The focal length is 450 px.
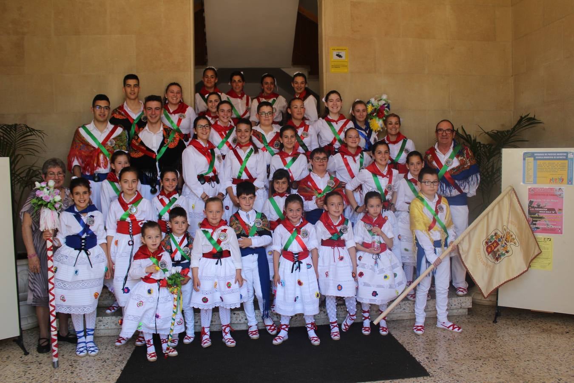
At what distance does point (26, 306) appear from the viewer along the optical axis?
14.7ft

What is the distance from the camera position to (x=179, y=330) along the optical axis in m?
3.89

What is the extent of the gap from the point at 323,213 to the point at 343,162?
1.00m

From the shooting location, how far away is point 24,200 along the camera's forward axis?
5910 mm

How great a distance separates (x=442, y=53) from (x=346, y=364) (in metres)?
4.75

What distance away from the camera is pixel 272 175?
5.04 m

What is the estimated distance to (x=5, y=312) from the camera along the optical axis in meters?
3.94

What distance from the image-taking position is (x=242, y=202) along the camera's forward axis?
430 cm

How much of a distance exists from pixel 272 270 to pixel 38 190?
2.20 m

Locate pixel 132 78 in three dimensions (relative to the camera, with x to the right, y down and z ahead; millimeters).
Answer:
(-1790, -1299, 5250)

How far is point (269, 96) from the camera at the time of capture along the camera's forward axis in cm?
628

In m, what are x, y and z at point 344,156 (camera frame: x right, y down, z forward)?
(0.65, -0.40, 5.17)

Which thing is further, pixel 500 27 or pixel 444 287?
pixel 500 27

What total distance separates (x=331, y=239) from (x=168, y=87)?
276 cm

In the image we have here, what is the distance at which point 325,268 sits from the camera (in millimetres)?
4219

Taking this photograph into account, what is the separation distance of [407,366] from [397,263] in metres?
1.03

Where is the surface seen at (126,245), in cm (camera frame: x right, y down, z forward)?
(-146, 49, 413)

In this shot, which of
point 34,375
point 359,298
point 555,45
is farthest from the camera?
point 555,45

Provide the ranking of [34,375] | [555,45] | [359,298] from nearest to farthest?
1. [34,375]
2. [359,298]
3. [555,45]

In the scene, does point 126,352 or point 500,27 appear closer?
point 126,352

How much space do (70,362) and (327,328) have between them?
2.26 meters

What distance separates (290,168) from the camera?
4.96 meters

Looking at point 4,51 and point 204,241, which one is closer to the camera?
point 204,241
